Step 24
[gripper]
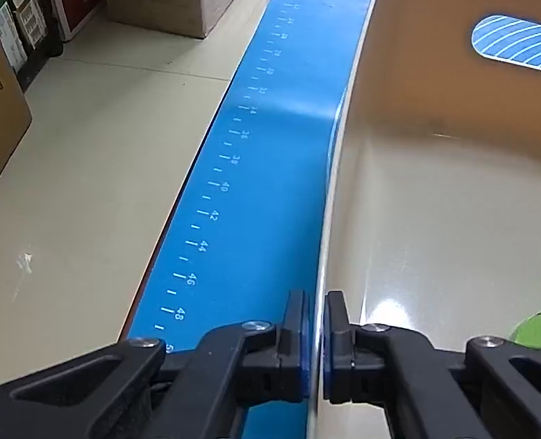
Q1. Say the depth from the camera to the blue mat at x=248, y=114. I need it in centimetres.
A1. 32.0 cm

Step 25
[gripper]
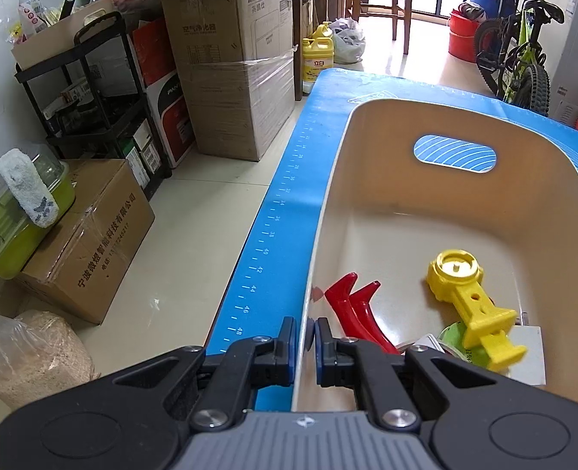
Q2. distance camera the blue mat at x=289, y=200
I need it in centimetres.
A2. 32.9 cm

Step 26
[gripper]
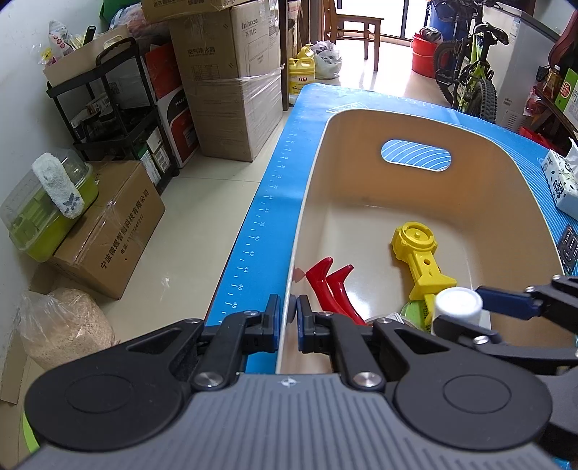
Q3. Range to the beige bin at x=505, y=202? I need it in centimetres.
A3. 20.7 cm

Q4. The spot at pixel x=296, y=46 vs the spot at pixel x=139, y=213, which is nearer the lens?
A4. the spot at pixel x=139, y=213

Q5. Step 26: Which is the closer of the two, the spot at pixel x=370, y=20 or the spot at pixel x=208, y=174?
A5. the spot at pixel x=208, y=174

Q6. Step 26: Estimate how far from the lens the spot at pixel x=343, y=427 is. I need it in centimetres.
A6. 4.4 cm

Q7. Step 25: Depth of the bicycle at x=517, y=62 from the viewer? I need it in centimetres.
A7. 71.5 cm

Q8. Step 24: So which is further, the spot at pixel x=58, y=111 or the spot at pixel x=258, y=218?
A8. the spot at pixel x=58, y=111

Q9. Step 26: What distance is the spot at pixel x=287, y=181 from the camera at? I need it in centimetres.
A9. 33.9 cm

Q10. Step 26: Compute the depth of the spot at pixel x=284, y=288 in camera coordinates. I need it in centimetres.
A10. 25.6 cm

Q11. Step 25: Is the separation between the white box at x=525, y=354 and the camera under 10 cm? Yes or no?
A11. no

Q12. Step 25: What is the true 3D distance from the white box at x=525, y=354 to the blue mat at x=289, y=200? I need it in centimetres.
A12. 26.3 cm

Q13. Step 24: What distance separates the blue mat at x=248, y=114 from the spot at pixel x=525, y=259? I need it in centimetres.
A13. 18.8 cm

